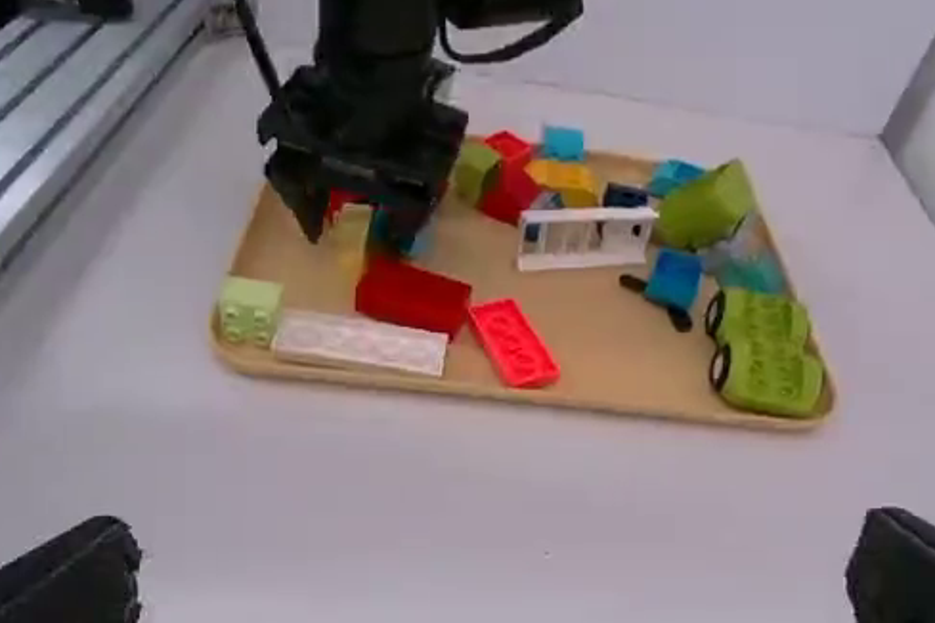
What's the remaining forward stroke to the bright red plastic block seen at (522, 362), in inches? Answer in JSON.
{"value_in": 12.0}
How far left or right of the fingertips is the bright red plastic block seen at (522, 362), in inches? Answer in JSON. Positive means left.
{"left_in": -0.6}
